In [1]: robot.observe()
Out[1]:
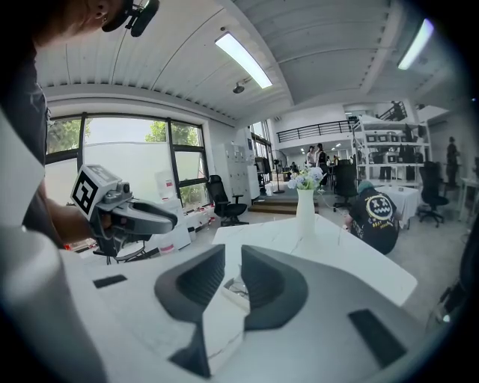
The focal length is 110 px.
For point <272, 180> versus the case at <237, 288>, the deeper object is point <272, 180>.
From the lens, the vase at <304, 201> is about 1.5 ft away.
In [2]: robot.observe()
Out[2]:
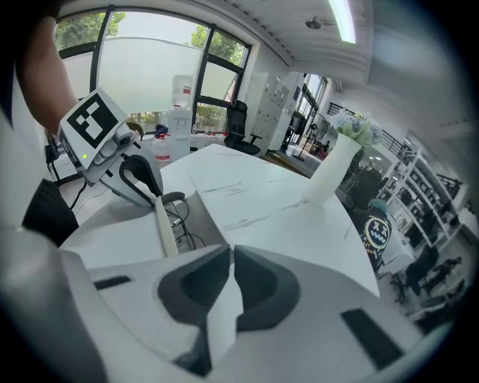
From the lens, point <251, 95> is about 6.2 ft away.
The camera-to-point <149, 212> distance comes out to 0.6 ft.
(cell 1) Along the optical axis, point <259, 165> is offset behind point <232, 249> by 12.6 ft.
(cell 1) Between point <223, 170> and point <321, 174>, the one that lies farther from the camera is point <223, 170>.
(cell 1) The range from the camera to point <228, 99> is 7.5 ft.
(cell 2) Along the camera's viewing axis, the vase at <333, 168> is 0.9 ft out.
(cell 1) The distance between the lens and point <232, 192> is 8.8 ft.
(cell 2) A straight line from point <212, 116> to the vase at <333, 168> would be 8.9 ft long.
